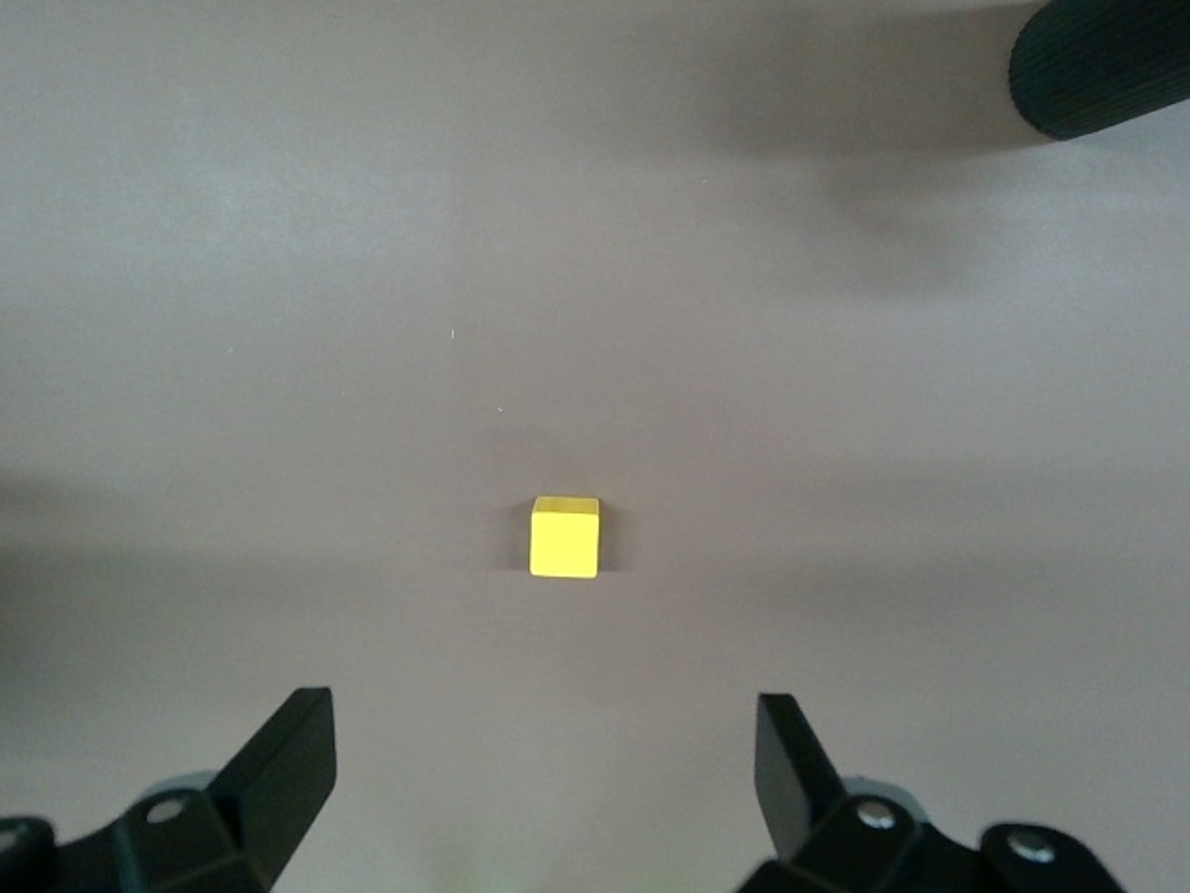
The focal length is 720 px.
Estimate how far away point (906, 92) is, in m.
0.51
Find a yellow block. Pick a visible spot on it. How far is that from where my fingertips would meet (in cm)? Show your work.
Where the fingertips would meet: at (552, 711), depth ~ 16.4 cm
Yellow block: at (564, 538), depth ~ 52.8 cm
Forward = object depth - fingertip depth = 52.8 - 16.4 = 36.4 cm
Right of the fingertips ~ -1.5 cm
Down from the fingertips ~ 0.6 cm
Total distance = sqrt(forward**2 + right**2 + down**2) = sqrt(36.4**2 + (-1.5)**2 + 0.6**2) = 36.4 cm
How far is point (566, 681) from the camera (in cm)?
60.9
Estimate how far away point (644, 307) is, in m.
0.55
